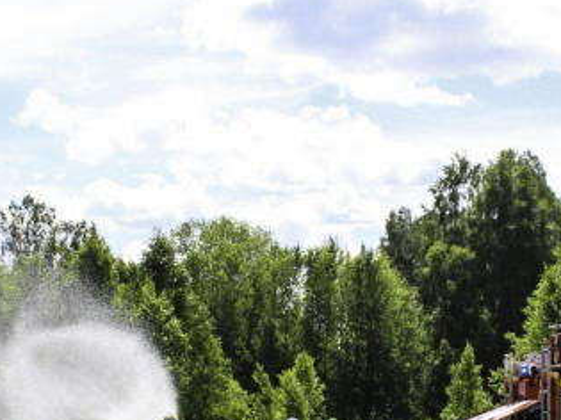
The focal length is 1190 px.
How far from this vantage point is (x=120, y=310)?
57281 millimetres

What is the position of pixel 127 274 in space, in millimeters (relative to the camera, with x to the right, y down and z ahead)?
(-8328, 3583, 65723)

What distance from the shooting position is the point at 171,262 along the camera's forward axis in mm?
73656

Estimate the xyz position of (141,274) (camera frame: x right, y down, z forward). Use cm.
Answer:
(-735, 348, 6387)

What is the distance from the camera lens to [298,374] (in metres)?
61.0

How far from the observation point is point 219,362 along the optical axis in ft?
211

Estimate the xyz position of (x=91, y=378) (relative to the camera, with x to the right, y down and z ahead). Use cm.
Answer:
(-807, 724, 5146)

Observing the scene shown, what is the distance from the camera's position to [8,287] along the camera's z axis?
6831 cm

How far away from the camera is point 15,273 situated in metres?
74.0

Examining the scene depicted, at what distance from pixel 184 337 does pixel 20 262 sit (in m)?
19.3

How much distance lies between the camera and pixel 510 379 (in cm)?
2239

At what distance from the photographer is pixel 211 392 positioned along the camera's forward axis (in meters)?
61.7

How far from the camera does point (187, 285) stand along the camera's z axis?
79.0 metres
